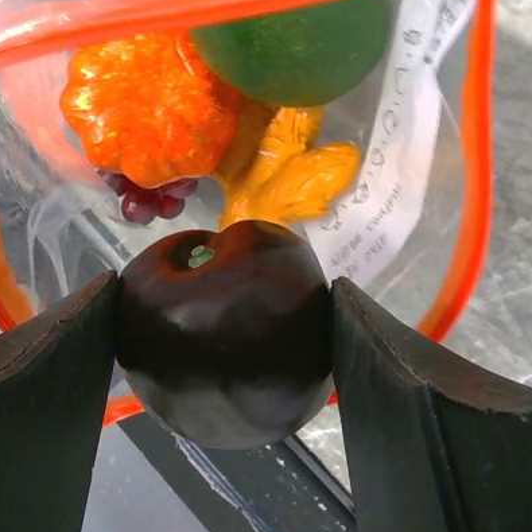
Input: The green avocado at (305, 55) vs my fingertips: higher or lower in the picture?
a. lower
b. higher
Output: b
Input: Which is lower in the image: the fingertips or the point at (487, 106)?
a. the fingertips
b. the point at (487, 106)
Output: a
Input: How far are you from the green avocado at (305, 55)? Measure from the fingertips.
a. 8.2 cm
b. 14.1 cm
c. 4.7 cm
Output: a
